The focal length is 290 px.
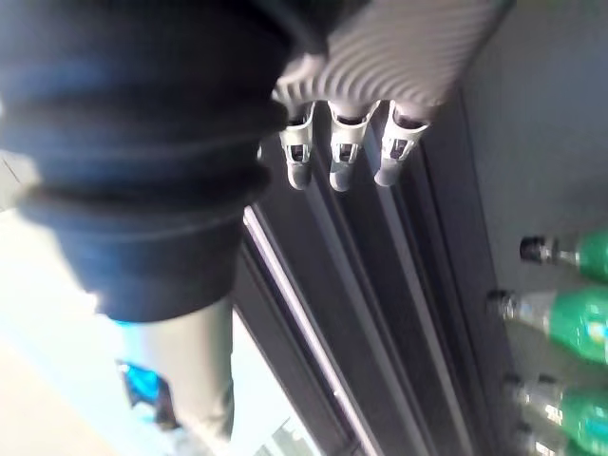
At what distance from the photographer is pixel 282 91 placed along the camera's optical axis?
0.274ft

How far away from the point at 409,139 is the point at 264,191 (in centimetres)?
11.7

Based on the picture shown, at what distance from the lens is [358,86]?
93mm

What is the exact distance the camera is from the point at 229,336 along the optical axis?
0.301 ft

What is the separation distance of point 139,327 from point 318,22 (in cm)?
8.6

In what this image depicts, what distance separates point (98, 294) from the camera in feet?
0.226

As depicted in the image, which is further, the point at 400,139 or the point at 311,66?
the point at 400,139

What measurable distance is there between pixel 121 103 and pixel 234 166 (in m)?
0.023

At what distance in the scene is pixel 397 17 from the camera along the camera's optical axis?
2.84 inches

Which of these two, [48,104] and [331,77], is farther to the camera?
[331,77]

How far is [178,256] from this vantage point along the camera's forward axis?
0.064 metres

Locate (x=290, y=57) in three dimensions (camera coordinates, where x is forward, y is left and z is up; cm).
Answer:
(6.6, 0.2, 4.2)

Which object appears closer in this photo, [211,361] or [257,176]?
[257,176]

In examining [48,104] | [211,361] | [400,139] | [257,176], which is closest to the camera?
[48,104]

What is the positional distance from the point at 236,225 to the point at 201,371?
1.95 inches

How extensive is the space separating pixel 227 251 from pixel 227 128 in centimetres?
3.0

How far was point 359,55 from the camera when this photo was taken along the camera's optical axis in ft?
0.264

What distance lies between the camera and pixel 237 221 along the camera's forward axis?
69mm

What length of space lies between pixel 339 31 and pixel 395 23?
1.5cm

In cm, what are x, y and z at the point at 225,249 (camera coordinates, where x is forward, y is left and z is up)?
(7.1, 1.8, -0.2)

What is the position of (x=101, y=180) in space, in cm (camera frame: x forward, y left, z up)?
(5.3, 3.6, 1.1)

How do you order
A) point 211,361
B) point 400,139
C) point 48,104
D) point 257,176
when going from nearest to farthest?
1. point 48,104
2. point 257,176
3. point 211,361
4. point 400,139

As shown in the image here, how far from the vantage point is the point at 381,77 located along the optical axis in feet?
0.296
